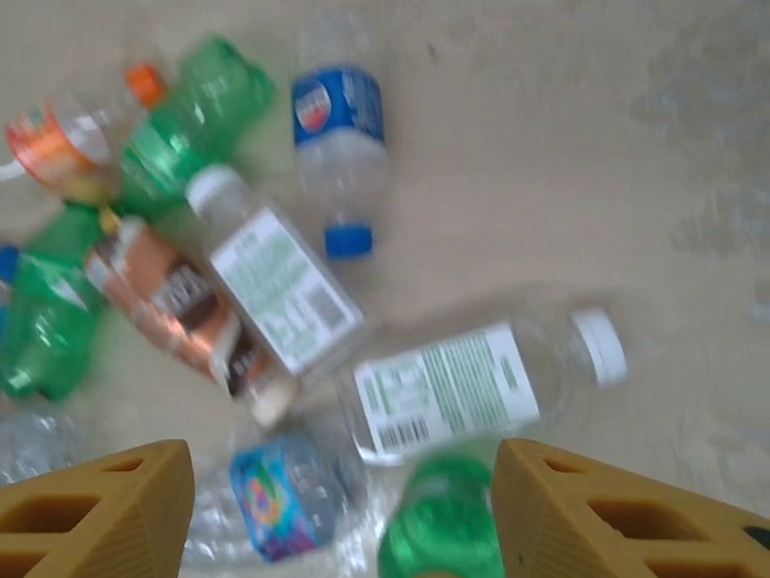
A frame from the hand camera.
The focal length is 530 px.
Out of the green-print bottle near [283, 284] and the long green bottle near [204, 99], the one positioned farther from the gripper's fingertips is the long green bottle.
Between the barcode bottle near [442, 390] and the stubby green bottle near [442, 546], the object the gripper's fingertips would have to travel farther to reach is the barcode bottle.
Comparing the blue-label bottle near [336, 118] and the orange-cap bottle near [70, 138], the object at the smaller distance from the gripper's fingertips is the blue-label bottle.
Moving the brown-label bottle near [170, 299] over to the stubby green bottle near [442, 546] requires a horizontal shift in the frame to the right.
